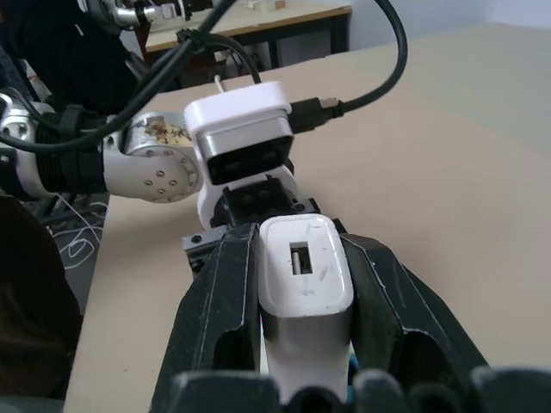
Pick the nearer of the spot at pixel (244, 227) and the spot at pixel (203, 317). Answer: the spot at pixel (203, 317)
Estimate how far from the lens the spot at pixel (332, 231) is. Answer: about 3.5 inches
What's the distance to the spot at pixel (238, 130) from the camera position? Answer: about 5.7 inches
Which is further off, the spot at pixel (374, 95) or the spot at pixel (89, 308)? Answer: the spot at pixel (89, 308)
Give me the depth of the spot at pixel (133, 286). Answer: about 9.6 inches
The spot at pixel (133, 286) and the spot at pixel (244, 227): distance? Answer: about 7.3 inches
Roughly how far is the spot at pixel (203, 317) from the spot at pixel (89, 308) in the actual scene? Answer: about 8.3 inches
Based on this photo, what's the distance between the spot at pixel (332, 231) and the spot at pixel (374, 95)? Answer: about 4.8 inches
